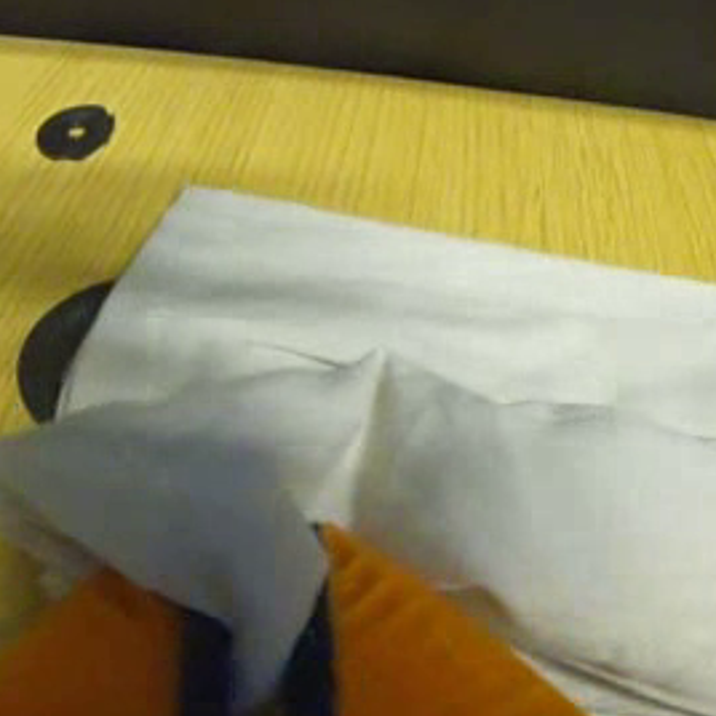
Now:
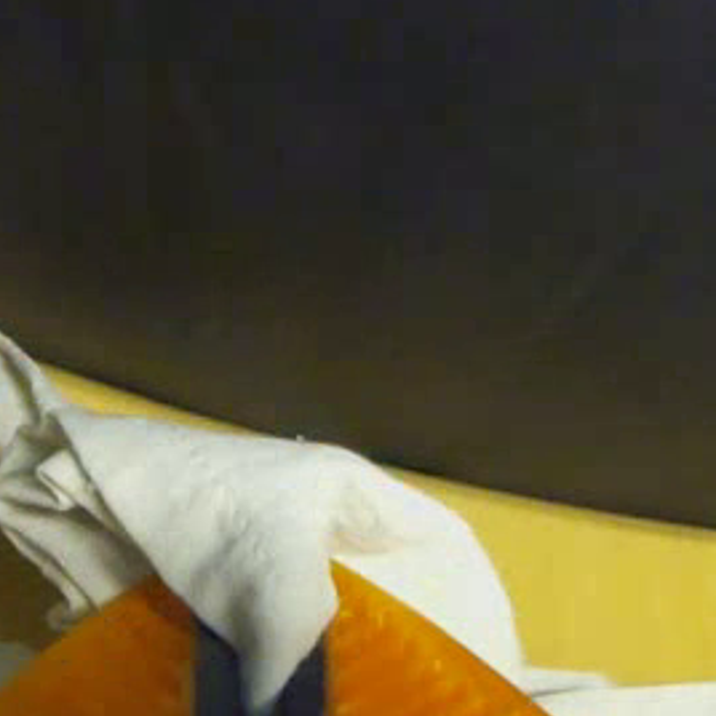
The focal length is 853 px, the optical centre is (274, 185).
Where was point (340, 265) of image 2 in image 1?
out of view
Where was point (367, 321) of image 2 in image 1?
out of view
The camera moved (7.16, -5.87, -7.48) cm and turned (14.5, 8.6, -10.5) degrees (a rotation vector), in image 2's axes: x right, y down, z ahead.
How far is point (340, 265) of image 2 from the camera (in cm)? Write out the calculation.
Same point in image 1: out of view, so can't triangulate
Depth by eye ≈ 24.2 cm
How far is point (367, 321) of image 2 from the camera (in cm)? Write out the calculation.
Same point in image 1: out of view, so can't triangulate
Depth by eye ≈ 25.7 cm
